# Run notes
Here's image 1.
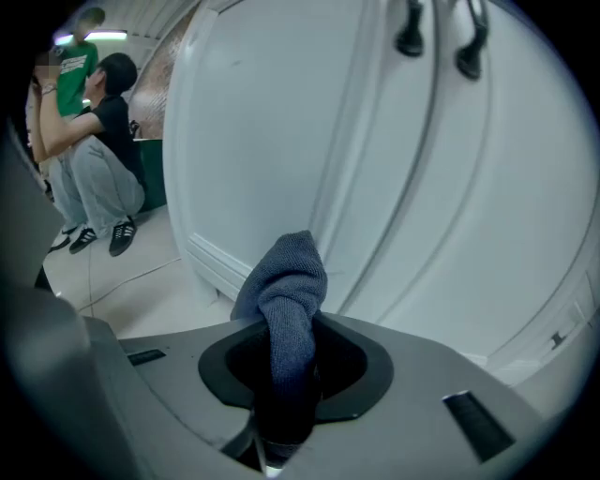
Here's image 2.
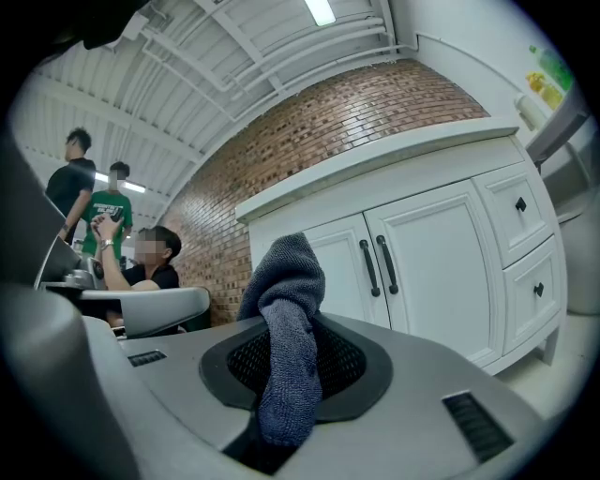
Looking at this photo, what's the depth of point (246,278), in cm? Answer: 106.0 cm
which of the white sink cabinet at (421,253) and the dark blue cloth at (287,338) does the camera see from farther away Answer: The white sink cabinet
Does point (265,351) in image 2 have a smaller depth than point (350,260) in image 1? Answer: Yep
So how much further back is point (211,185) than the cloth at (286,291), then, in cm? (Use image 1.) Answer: 5.2 cm
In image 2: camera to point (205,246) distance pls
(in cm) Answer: 140.8 cm
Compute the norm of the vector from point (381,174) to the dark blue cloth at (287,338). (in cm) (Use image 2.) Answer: 37.1 cm
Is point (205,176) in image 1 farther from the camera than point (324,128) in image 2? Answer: Nope
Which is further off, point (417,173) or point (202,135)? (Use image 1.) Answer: Point (202,135)
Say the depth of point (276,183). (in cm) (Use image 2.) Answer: 109.6 cm
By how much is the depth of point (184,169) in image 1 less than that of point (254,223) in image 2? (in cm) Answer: 28.9 cm
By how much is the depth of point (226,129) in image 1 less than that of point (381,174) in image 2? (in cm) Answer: 18.3 cm
